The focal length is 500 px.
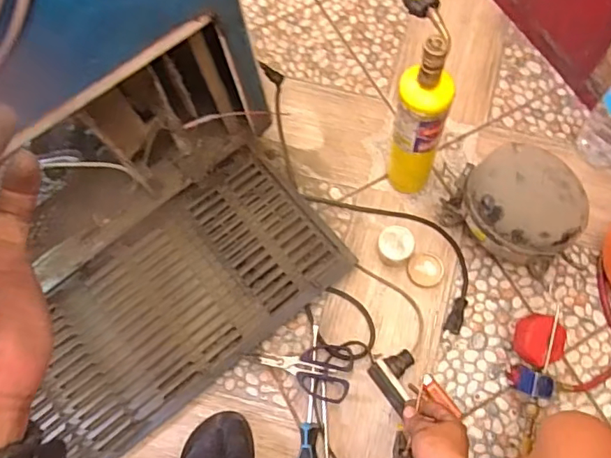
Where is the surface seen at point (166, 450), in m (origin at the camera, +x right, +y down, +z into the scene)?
(-0.199, 0.323, 0.750)

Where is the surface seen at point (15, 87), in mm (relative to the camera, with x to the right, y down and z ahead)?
(-257, -126, 487)

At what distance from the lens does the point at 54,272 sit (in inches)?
29.92

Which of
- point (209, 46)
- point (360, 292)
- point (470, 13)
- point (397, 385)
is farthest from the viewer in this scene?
point (470, 13)

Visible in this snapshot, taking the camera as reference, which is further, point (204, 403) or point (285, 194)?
point (285, 194)

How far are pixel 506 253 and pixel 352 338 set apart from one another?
0.871ft

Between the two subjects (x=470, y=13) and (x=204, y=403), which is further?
(x=470, y=13)

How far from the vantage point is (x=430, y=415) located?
62.6 centimetres

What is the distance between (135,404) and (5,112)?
1.970ft

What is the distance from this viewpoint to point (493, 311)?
30.35 inches

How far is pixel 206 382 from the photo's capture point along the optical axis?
76.9cm

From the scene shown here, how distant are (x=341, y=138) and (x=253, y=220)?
223 mm

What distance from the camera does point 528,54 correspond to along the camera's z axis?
36.90 inches

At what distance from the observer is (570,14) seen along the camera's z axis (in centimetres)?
83.8

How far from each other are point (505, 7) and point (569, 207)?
508mm

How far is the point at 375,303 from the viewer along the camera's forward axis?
2.602ft

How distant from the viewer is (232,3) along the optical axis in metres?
0.58

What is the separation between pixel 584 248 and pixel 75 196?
80.2 cm

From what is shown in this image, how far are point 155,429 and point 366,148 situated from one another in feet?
1.85

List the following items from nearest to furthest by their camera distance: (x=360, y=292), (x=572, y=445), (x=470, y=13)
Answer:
(x=572, y=445) → (x=360, y=292) → (x=470, y=13)

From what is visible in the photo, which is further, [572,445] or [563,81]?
[563,81]

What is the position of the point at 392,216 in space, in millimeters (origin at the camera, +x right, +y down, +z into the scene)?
(150, -21, 847)

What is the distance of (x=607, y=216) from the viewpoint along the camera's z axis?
79.1 centimetres
